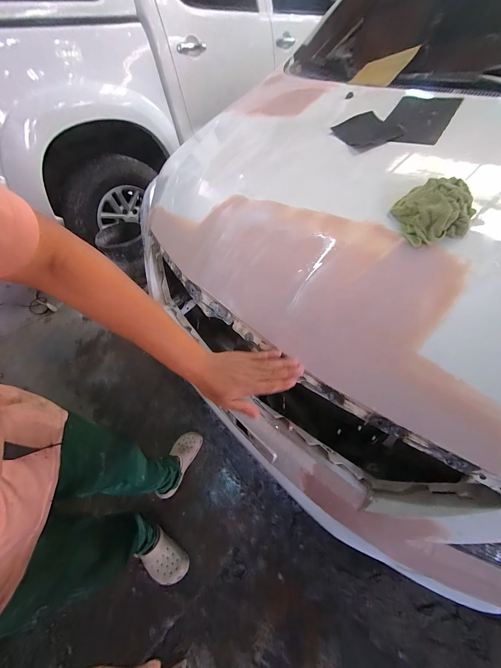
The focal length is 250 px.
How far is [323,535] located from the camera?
1.008 metres

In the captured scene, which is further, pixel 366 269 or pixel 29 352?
pixel 29 352

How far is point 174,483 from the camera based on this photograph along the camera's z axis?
1076mm

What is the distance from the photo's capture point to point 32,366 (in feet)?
5.710

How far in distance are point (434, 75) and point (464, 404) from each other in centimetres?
97.6

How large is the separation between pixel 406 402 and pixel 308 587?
39.00 inches

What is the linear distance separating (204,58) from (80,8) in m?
0.795

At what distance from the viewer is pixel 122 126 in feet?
5.497

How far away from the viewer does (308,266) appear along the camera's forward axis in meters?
0.478

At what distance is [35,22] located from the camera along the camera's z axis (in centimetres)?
125.6

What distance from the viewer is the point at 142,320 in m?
0.366

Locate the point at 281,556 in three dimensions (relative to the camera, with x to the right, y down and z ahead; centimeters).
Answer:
(12.3, 86.9, 97.9)

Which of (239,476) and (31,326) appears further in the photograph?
(31,326)

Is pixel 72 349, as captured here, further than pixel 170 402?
Yes

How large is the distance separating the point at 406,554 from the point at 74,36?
3042 millimetres

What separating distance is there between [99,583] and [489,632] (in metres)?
1.236

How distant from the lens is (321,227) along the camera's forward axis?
50.0 cm

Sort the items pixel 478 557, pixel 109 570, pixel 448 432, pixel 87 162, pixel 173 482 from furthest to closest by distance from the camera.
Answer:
pixel 87 162 > pixel 173 482 > pixel 109 570 > pixel 478 557 > pixel 448 432

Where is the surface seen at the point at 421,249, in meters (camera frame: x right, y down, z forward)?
(0.291, -0.143, 0.425)

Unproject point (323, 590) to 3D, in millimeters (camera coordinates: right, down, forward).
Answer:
(263, 929, 908)

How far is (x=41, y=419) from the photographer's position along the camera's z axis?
0.493 meters

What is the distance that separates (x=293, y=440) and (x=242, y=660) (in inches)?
33.39

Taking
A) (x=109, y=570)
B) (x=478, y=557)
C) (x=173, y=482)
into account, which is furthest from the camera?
(x=173, y=482)
